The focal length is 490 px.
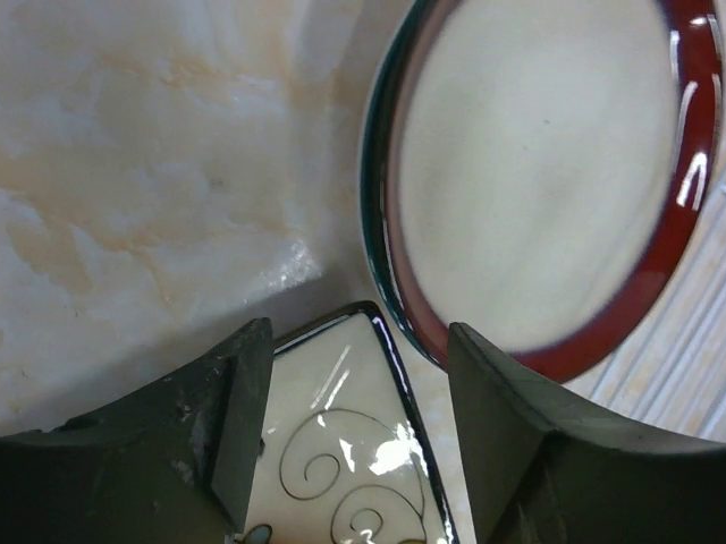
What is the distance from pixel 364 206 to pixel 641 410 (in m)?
0.297

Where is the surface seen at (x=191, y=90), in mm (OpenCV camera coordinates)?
(-56, -60, 159)

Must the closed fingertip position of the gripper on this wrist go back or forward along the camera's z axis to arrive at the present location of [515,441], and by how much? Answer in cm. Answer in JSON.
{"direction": "back", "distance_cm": 6.5}

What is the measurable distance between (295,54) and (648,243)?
0.718 ft

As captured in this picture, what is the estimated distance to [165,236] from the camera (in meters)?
0.166

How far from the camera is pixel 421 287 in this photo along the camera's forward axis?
0.205 meters

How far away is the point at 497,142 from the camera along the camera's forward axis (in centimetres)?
21.7

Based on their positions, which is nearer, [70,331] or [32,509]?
[32,509]

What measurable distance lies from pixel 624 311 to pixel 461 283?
0.373ft

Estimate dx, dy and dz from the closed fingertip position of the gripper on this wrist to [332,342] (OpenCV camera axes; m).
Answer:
(-0.010, 0.008, 0.039)

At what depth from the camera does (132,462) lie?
57 mm

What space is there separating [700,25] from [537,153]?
11.1 cm

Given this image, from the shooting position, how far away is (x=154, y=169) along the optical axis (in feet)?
0.524

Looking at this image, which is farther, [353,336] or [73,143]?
[353,336]

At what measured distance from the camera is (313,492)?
210 millimetres

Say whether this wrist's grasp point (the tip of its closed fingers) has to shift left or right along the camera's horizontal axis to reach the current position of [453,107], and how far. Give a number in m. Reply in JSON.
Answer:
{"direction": "right", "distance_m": 0.039}

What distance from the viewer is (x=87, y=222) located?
0.154 meters

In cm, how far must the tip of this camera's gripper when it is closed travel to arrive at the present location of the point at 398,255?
4.2

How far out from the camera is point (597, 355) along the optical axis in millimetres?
263

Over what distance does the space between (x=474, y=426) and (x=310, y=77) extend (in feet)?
0.435

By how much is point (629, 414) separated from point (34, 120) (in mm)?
378

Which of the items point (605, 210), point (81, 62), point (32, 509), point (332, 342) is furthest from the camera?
point (605, 210)

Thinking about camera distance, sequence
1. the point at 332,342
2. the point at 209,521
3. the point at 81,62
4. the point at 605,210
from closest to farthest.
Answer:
the point at 209,521 → the point at 81,62 → the point at 332,342 → the point at 605,210

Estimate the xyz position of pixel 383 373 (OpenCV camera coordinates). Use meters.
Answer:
(0.009, 0.042, 0.205)

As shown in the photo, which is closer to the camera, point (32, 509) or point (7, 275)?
point (32, 509)

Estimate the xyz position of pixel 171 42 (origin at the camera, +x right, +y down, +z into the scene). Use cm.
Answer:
(-6.1, -7.3, 15.3)

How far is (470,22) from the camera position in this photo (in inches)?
7.68
